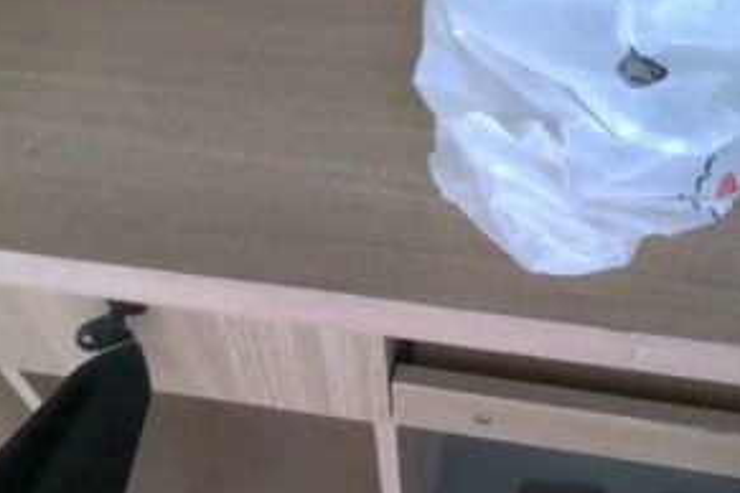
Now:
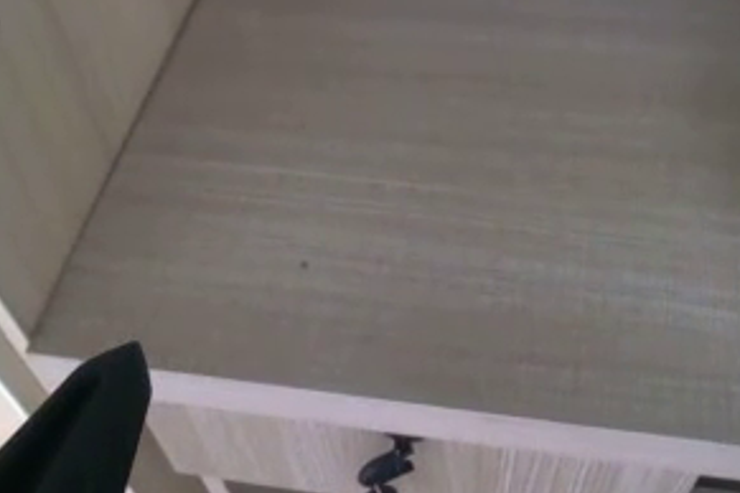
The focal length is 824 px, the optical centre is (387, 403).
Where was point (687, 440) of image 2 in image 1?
[332, 294]
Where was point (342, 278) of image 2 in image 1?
[65, 163]
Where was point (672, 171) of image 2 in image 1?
[382, 78]
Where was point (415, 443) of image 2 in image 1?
[140, 312]
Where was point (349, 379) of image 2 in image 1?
[51, 244]
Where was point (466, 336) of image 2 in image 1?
[161, 210]
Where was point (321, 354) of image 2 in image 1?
[32, 224]
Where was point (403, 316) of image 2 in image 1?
[110, 194]
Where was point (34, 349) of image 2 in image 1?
out of view
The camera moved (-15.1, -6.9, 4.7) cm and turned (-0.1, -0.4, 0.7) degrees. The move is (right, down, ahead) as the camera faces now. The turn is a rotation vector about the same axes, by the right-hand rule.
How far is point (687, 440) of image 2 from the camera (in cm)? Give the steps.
In image 1: (332, 294)
Lens distortion: small
Corrected for the turn = (332, 294) rotated by (0.1, 0.4, -0.7) degrees = (336, 293)
Parallax in x = 336 - 687 = -351 px
Pixels from centre = 336 - 387 = -51 px
Depth = (focal length * move right - pixels from centre * move ahead) / parallax = (824 * (-15.1) - (-51) * 4.7) / (-351) = (-12442.4 - (-239.7)) / (-351) = -12202.7 / (-351) = 34.8 cm
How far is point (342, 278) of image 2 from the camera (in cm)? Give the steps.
In image 1: (65, 163)
Lens distortion: small
Corrected for the turn = (65, 163) rotated by (0.1, 0.4, -0.7) degrees = (69, 166)
Parallax in x = 69 - 342 = -273 px
Pixels from centre = 69 - 387 = -318 px
Depth = (focal length * move right - pixels from centre * move ahead) / parallax = (824 * (-15.1) - (-318) * 4.7) / (-273) = (-12442.4 - (-1494.6)) / (-273) = -10947.8 / (-273) = 40.1 cm
